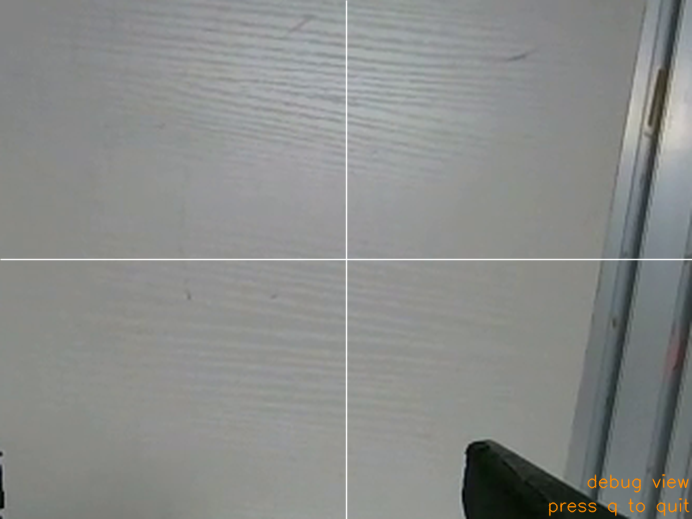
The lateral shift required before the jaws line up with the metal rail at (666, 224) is 186 millimetres to the right.
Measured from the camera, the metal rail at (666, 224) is 364 millimetres away.
